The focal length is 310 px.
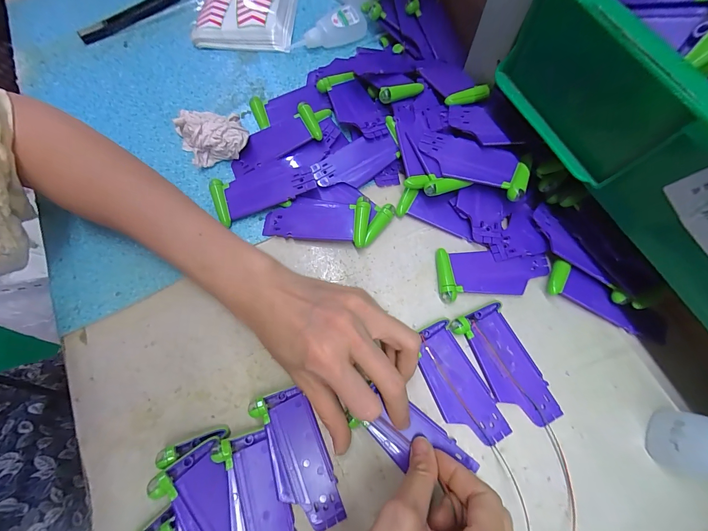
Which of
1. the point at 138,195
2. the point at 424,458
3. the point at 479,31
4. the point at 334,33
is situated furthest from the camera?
the point at 334,33

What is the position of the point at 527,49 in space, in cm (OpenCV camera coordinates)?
(12.0, -14.9, 21.5)

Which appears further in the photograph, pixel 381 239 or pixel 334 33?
pixel 334 33

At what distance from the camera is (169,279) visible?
25.9 centimetres

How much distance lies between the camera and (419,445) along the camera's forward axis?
208mm

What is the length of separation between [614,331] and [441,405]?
147 millimetres

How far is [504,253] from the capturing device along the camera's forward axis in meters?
0.254

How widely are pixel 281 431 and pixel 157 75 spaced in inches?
14.49

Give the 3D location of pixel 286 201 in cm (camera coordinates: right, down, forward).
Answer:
(-5.9, -5.6, 27.0)

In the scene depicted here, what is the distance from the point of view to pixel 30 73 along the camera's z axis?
0.330 m

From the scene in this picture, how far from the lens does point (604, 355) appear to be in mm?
234

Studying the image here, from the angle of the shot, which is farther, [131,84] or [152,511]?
[131,84]

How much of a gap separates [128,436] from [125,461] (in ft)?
0.052

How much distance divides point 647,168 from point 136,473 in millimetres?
374

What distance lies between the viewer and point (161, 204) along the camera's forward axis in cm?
22.5

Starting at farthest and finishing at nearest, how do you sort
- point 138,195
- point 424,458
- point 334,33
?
point 334,33 > point 138,195 > point 424,458

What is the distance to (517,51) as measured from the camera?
0.221 meters

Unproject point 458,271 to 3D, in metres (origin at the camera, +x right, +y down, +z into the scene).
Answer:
(0.084, 0.005, 0.252)

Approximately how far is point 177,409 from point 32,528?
144mm

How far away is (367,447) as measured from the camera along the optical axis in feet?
0.720

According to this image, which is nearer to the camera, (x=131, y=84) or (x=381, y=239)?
(x=381, y=239)

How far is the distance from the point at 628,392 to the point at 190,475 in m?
0.308

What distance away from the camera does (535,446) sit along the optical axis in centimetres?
21.6
